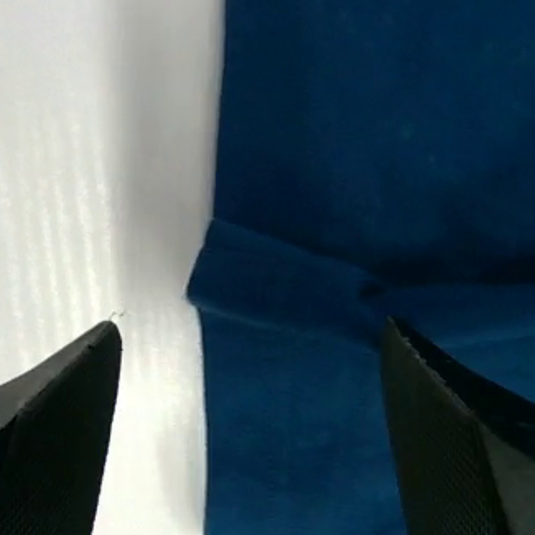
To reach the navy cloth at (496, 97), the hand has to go right.
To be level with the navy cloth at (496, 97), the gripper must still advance 0.05 m.
